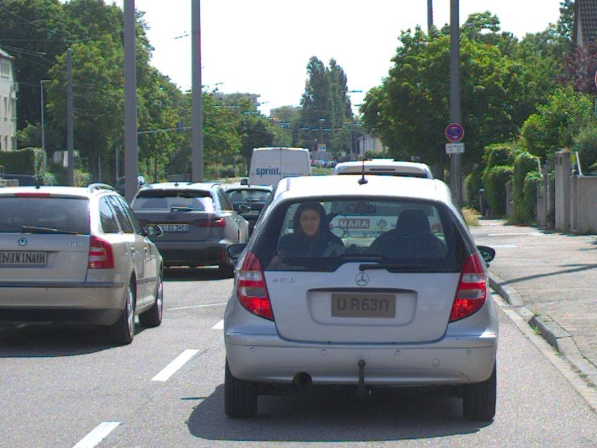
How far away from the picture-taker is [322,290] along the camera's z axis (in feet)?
44.2

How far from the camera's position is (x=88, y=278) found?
19449 millimetres

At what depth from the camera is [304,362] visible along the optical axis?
13403 millimetres

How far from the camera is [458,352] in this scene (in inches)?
528

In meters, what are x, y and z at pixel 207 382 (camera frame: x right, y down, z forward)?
(-0.69, 1.20, 17.02)

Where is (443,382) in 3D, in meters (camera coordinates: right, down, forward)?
(0.87, 0.95, 13.39)

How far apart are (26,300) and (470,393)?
22.3ft

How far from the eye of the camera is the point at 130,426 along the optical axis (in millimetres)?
13904

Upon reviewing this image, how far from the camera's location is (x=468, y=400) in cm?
1382

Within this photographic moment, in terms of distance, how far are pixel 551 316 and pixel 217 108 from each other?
5203cm

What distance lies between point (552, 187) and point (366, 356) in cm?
5584

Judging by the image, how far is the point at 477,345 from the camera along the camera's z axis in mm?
13421

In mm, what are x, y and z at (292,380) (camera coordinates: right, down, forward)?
(-35, 945, 13499)

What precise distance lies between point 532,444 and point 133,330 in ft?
25.0

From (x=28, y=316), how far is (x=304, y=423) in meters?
6.03

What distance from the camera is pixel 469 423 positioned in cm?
1418

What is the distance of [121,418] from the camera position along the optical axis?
14.4 metres
